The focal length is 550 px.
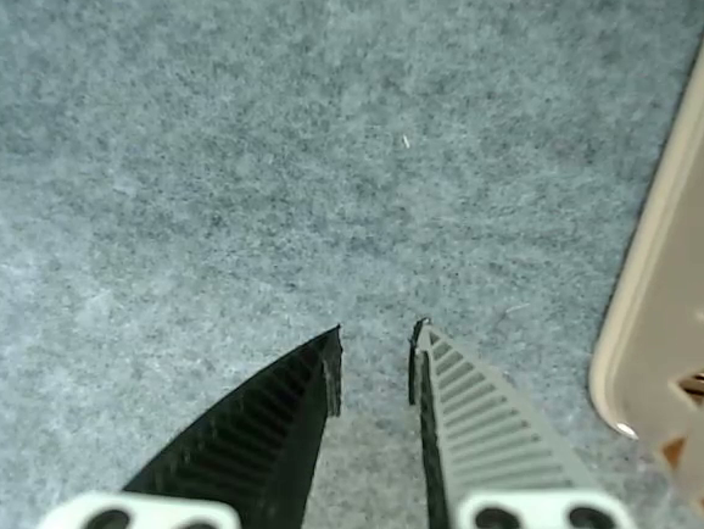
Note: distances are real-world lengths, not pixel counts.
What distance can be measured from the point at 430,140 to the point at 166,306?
7.5 centimetres

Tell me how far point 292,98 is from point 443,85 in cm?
3.3

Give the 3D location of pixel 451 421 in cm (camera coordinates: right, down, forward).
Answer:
(1.8, 2.9, 10.1)

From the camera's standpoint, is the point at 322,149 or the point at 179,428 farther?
the point at 179,428

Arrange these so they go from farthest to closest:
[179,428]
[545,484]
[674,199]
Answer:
[179,428]
[674,199]
[545,484]

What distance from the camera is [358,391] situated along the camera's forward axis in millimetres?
140

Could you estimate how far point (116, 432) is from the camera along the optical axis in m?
0.14

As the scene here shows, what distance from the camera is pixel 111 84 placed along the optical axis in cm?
12.2

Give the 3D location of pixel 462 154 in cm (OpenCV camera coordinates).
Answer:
(2.5, -2.5, 12.3)

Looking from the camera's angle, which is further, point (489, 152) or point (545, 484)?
point (489, 152)

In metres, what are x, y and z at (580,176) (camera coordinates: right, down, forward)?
(0.051, -0.020, 0.124)

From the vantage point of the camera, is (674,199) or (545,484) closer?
(545,484)

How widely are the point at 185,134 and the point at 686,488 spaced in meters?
0.12

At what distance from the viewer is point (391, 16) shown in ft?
0.38

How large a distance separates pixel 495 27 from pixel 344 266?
0.06 m

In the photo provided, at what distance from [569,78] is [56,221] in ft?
0.40

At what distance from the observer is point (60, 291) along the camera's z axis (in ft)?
0.45

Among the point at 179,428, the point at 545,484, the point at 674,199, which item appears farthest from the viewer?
the point at 179,428

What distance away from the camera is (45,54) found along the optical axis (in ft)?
0.40

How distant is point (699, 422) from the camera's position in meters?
0.10

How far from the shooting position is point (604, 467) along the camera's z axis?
0.14 m

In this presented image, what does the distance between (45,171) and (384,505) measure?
0.12 metres

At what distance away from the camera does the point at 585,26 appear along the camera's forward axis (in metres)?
0.12
